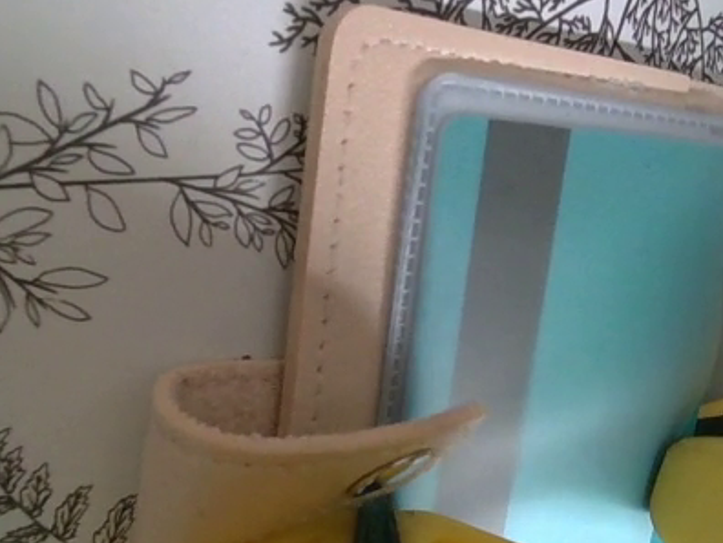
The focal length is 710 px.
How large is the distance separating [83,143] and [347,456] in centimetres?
4.3

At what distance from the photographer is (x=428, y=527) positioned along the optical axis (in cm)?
8.2

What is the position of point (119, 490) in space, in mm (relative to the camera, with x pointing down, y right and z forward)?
(25, -27, 80)

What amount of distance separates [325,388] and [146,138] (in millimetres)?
35

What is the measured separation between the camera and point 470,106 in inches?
3.26

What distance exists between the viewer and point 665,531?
0.353ft

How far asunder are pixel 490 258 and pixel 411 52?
2.7 centimetres

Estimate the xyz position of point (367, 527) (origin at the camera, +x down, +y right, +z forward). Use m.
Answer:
(0.031, 0.001, 0.085)

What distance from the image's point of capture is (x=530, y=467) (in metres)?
0.100

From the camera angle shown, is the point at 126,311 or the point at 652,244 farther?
the point at 652,244

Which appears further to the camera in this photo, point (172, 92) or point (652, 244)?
point (652, 244)

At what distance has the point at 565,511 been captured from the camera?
0.347 feet

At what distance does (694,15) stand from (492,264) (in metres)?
0.055

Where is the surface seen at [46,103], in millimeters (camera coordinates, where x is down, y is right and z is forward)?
(-16, -30, 67)

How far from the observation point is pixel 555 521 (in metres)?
0.105

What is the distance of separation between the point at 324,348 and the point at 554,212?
0.034 meters

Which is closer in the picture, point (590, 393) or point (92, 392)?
point (92, 392)

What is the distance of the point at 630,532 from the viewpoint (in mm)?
114

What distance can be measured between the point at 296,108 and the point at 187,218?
1.7 centimetres

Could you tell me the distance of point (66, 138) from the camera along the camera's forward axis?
0.226 feet

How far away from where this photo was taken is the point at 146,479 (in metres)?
0.080
